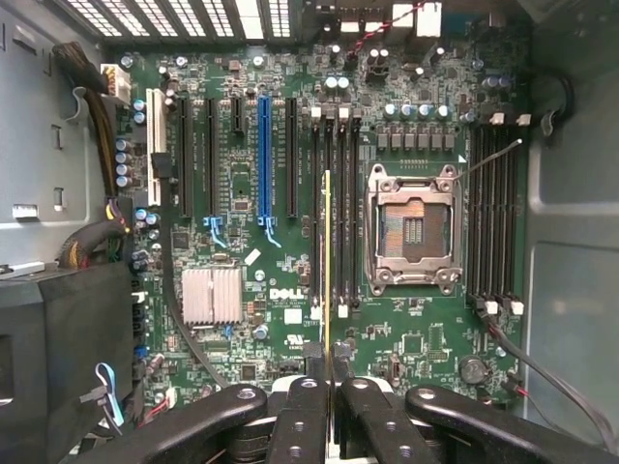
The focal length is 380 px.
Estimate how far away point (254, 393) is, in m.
0.10
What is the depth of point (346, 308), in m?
0.29
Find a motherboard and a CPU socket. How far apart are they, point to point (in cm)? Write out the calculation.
Motherboard: at (355, 241), depth: about 29.9 cm
CPU socket: at (413, 213), depth: about 29.8 cm
Difference in the image plane: about 5.0 cm
Depth difference = 29.9 - 29.8 = 0.1 cm
Total distance = sqrt(difference in the image plane^2 + depth difference^2) = sqrt(5.0^2 + 0.1^2) = 5.0 cm
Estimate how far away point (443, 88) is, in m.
0.30
